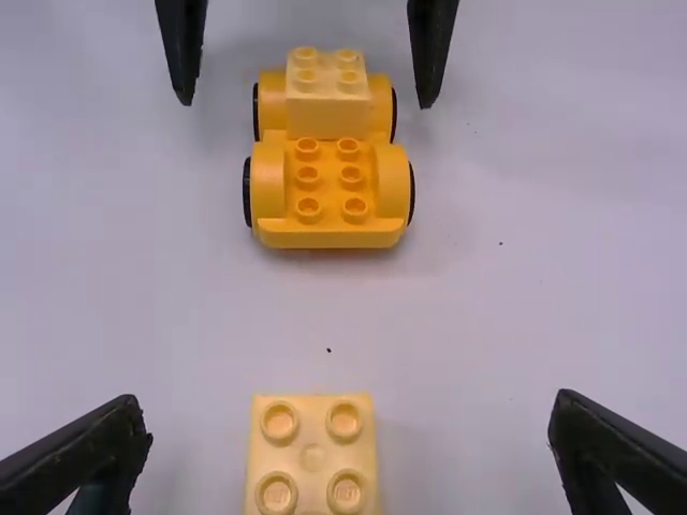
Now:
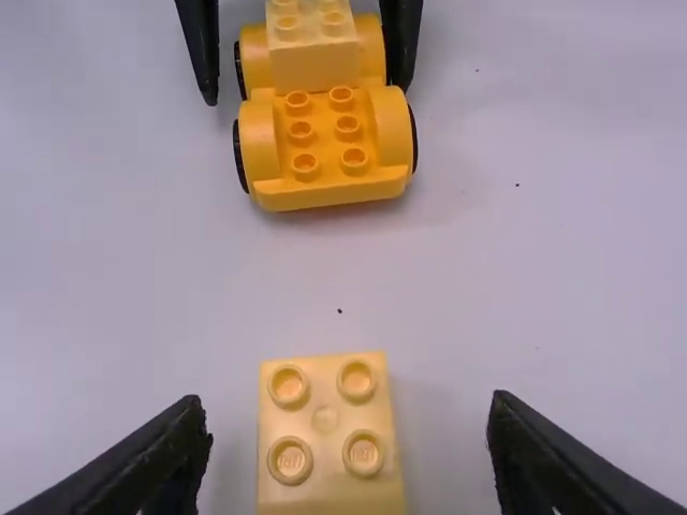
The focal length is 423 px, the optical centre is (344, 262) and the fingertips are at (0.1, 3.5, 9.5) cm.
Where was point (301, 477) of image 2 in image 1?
[286, 513]
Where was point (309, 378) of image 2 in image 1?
[300, 416]
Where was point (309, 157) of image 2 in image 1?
[313, 201]
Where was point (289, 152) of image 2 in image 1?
[295, 195]
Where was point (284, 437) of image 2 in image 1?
[273, 472]
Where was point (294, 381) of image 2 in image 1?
[285, 417]
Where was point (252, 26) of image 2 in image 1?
[272, 72]
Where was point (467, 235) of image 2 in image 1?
[455, 287]
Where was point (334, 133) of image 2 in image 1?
[338, 181]
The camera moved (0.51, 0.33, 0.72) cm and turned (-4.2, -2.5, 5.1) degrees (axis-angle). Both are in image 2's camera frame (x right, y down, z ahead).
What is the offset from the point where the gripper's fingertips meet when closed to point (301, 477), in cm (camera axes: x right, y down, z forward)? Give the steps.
Same point in image 1: (286, 513)
Lens distortion: small
Corrected for the turn = (286, 513) rotated by (4.2, 2.5, -5.1) degrees = (327, 475)
Parallax in x = 327 - 301 = 26 px
Pixels from centre = 327 - 344 = -17 px
Depth = (focal length × move right - pixels from centre × move ahead) / parallax = (423 × 0.51 - (-17) × 0.72) / 26 = (215.73 - (-12.24)) / 26 = 227.97 / 26 = 8.8 cm
Right of the camera = (x - centre x) × depth / focal length = (301 - 344) × 8.8 / 423 = -0.9 cm
Down from the camera = (y - centre y) × depth / focal length = (477 - 262) × 8.8 / 423 = 4.5 cm
From the fingertips = (right, down, depth) - fingertips = (-0.9, 4.5, 8.8) - (0.1, 3.5, 9.5) = (-1.0, 1.0, -0.7) cm
Between the fingers? yes
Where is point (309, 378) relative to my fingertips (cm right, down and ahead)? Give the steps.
Same point in image 1: (300, 416)
Lens distortion: small
Corrected for the turn = (300, 416) rotated by (4.2, 2.5, -5.1) degrees = (332, 384)
Parallax in x = 332 - 309 = 23 px
Pixels from centre = 332 - 344 = -12 px
Depth = (focal length × move right - pixels from centre × move ahead) / parallax = (423 × 0.51 - (-12) × 0.72) / 23 = (215.73 - (-8.64)) / 23 = 224.37 / 23 = 9.8 cm
Right of the camera = (x - centre x) × depth / focal length = (309 - 344) × 9.8 / 423 = -0.8 cm
Down from the camera = (y - centre y) × depth / focal length = (378 - 262) × 9.8 / 423 = 2.7 cm
From the fingertips = (right, down, depth) - fingertips = (-0.8, 2.7, 9.8) - (0.1, 3.5, 9.5) = (-0.9, -0.8, 0.3) cm
Between the fingers? maybe
